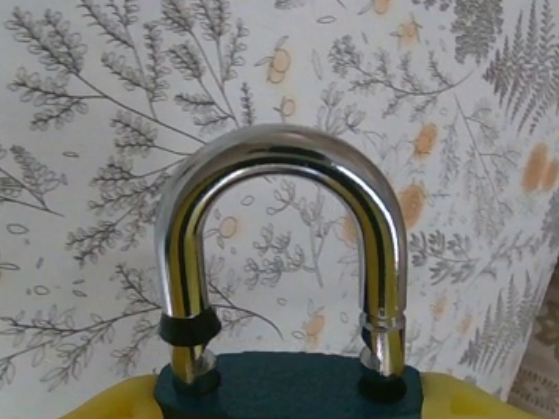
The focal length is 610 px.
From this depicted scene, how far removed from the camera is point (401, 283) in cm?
7.8

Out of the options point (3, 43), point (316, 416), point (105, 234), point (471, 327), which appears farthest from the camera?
point (471, 327)

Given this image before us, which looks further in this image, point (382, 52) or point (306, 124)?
point (382, 52)

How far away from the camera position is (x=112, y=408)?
83 mm

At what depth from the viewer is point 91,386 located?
22.4cm

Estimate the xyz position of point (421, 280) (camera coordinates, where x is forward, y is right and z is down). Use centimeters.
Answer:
(38.8, 9.0, 4.4)

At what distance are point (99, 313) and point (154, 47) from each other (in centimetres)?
9.3

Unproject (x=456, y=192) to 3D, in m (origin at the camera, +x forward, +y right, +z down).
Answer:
(0.386, 0.112, -0.011)

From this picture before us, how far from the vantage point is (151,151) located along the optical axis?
0.691 feet

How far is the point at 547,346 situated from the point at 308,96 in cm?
49.8

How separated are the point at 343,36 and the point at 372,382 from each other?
0.673 feet

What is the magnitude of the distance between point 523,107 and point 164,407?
0.398 metres

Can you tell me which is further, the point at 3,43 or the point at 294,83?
the point at 294,83

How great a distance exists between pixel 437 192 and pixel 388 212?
0.997ft

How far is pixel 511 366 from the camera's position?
22.83 inches

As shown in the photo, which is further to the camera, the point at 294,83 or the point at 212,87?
the point at 294,83

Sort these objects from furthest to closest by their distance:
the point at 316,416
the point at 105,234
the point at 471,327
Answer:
the point at 471,327 > the point at 105,234 > the point at 316,416

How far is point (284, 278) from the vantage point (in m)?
0.286

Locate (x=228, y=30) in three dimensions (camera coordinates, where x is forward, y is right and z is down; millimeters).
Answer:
(218, -18, -64)

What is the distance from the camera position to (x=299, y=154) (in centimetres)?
7.3

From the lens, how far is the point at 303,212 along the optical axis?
28.1cm

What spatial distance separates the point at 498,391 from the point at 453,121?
13.02 inches

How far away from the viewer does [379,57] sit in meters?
0.286
